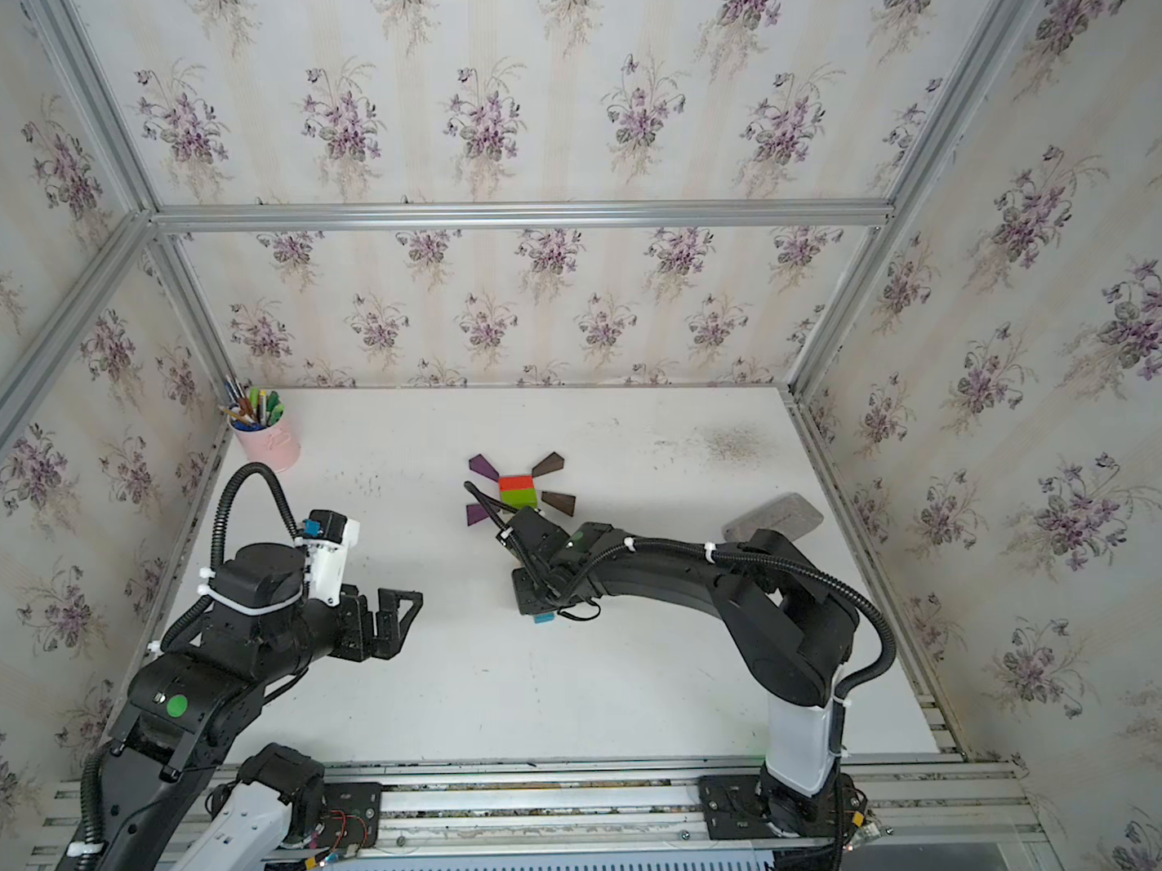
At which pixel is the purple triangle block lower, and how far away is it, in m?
(480, 464), 1.077 m
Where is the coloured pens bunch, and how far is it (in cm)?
(250, 409), 104.3 cm
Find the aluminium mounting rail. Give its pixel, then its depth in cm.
(627, 809), 76.2 cm
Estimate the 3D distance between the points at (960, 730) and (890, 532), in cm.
30.8
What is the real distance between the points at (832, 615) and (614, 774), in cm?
40.8
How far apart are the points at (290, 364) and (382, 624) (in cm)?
77.7
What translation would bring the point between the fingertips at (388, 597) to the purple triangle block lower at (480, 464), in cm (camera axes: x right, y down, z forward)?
9.1, -14.2, 39.2
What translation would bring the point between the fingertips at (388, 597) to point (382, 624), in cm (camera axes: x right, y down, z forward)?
1.3, 0.1, -9.8
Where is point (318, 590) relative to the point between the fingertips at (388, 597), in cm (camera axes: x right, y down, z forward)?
-5.1, -3.1, -9.5
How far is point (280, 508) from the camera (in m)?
0.575
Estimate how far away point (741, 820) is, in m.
0.735
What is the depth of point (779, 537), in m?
0.532
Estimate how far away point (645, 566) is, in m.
0.597
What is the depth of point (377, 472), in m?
1.090
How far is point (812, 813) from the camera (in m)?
0.639
